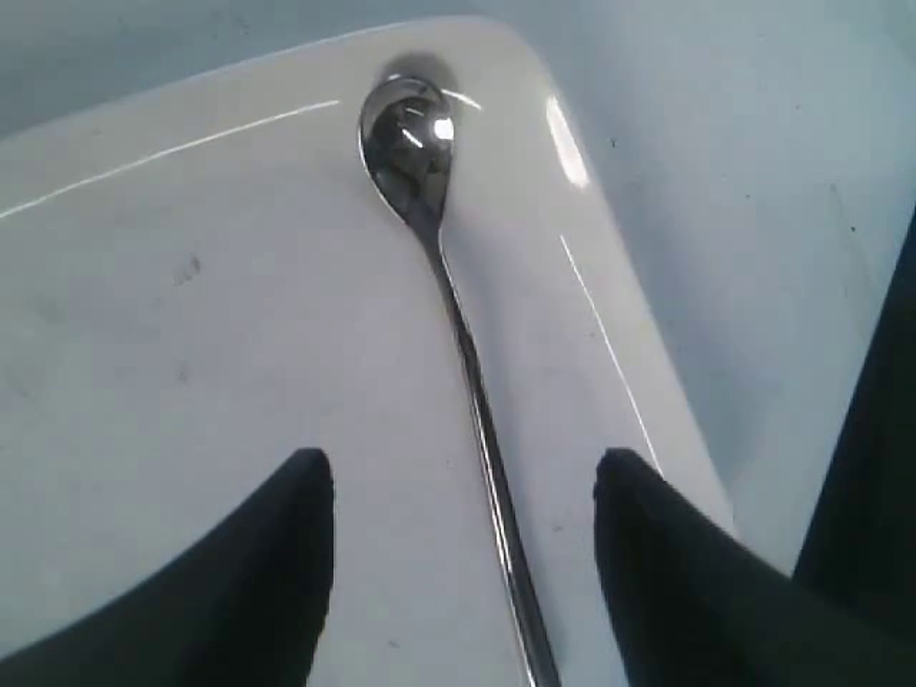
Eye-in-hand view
<question>Figure out the distance from the fingertips to the spoon seen at (468, 375).</question>
<answer>10.3 centimeters</answer>
